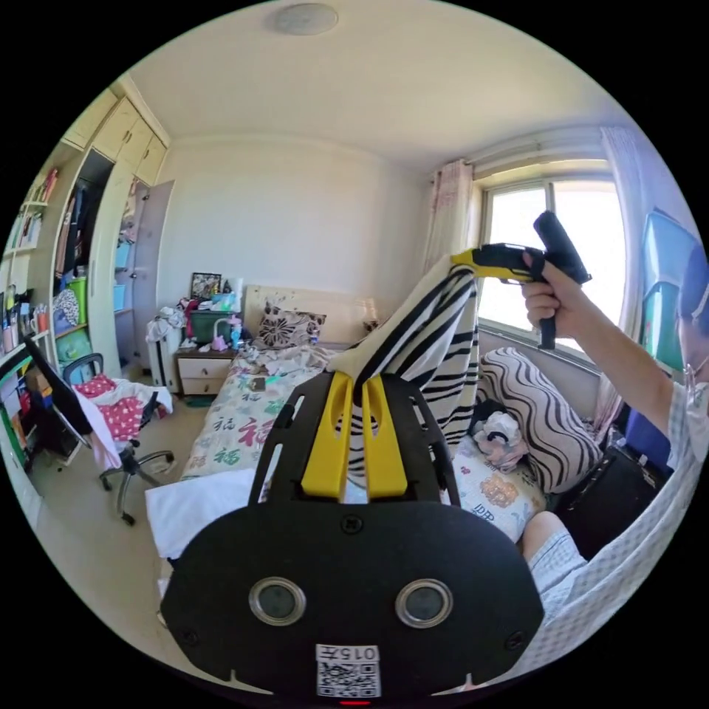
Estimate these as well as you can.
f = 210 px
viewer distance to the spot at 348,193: 216.4 cm
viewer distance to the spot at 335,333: 252.6 cm
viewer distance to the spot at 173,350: 158.7 cm
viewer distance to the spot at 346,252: 242.7 cm
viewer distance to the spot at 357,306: 263.3 cm
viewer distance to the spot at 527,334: 158.3 cm
